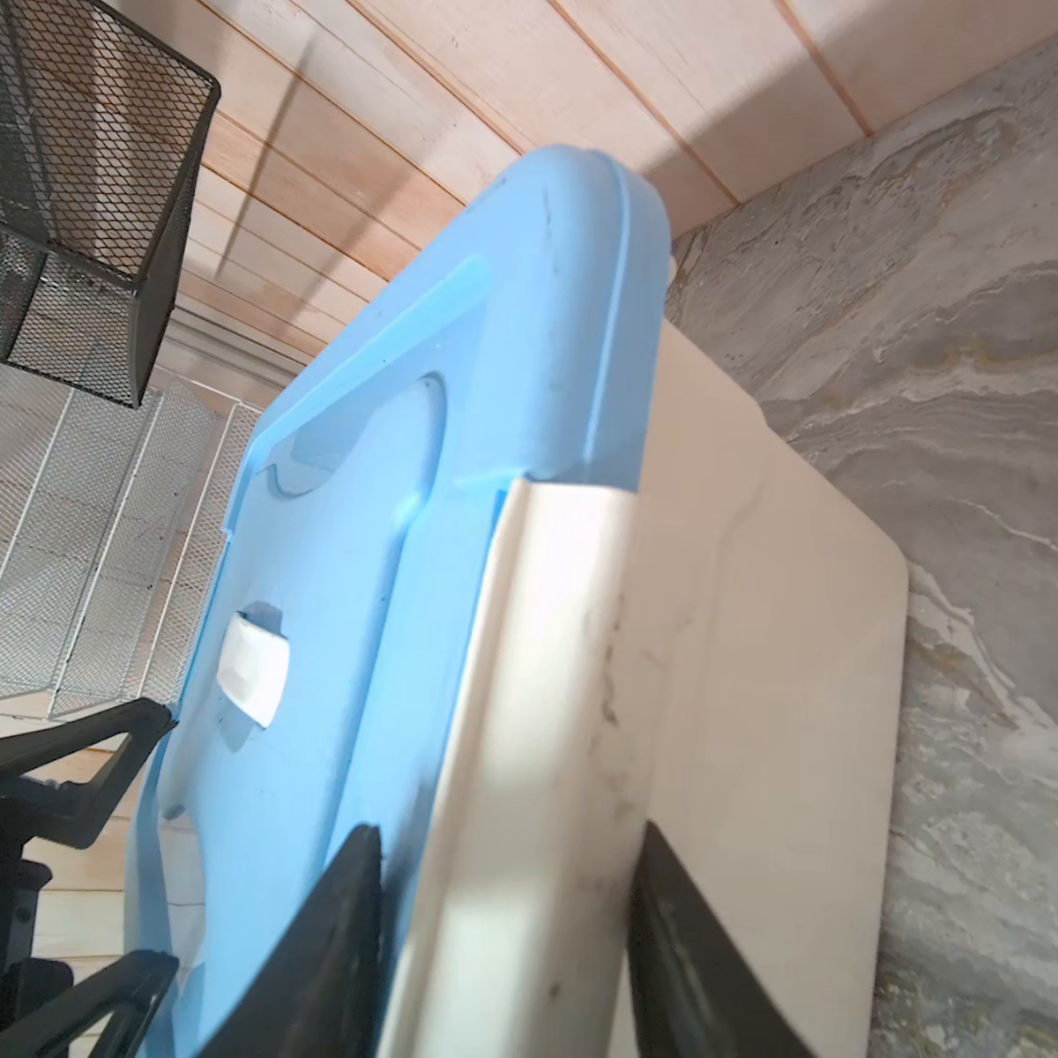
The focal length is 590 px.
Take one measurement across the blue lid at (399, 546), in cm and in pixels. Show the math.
True size: about 20.2 cm
Opposite edges: (205, 924), (602, 155)
Size in pixels = sqrt((602 - 205)^2 + (924 - 155)^2) = 865 px
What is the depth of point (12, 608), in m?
0.573
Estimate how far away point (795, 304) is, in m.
0.279
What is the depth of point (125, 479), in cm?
61.0
